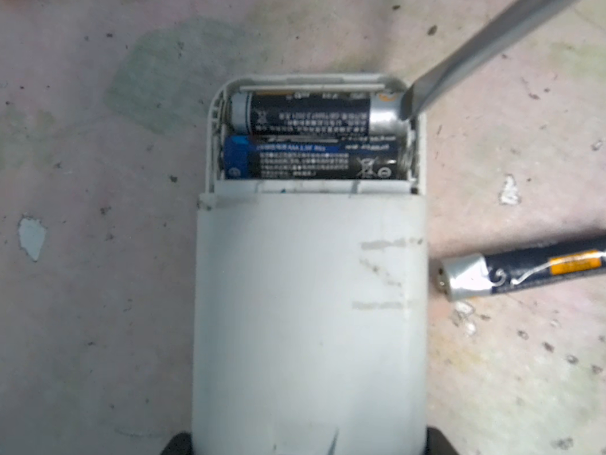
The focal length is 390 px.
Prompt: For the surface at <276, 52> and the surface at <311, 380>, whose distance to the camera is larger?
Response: The surface at <276, 52>.

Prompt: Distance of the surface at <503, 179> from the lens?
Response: About 99 millimetres.

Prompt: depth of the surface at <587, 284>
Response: About 94 millimetres.

